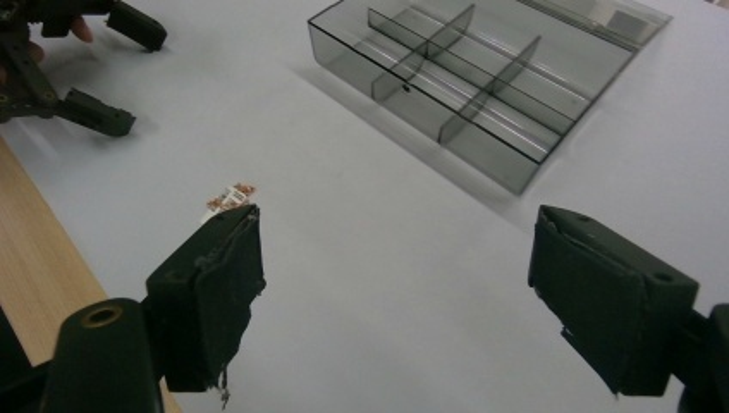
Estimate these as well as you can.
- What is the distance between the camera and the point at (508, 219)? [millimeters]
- About 233 millimeters from the camera.
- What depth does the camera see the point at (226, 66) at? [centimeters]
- Around 30.6 centimeters.
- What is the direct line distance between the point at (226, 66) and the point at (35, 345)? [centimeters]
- It's about 23.1 centimeters.
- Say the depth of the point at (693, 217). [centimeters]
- The point at (693, 217) sits about 23.3 centimeters away.
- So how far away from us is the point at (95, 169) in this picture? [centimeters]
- 25.8 centimeters.
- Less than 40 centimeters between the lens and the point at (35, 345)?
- yes
